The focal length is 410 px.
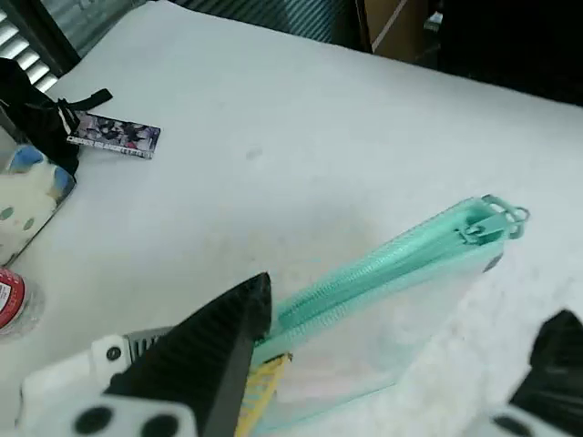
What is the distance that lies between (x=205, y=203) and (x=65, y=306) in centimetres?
18.6

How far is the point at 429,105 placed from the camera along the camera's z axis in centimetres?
49.4

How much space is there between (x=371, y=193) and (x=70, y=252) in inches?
13.92

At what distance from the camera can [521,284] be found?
369 millimetres

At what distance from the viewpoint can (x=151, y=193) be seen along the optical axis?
0.508 metres

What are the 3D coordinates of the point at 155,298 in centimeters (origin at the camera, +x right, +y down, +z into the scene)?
(-15.4, 8.3, 43.2)

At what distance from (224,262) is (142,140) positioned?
0.730 ft

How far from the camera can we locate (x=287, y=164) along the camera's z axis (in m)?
0.491

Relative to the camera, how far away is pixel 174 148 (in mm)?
541

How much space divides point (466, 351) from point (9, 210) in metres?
0.493

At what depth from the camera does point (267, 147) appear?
0.511m

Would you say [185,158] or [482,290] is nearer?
[482,290]

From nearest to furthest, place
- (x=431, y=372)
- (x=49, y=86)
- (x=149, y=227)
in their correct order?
(x=431, y=372) < (x=149, y=227) < (x=49, y=86)

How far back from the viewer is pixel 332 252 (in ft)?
1.378

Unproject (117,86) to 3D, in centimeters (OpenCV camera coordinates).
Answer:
(-28.3, -20.4, 63.3)

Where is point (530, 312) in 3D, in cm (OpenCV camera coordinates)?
(19.8, 8.1, 35.7)

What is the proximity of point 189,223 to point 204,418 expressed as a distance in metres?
0.410

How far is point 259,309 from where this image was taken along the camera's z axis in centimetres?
11.9

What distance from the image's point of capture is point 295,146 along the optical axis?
50.3cm

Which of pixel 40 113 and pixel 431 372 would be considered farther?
pixel 40 113

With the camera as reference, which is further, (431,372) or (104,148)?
(104,148)

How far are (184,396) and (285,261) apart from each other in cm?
34.1

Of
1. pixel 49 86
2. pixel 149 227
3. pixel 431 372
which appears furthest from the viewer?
pixel 49 86
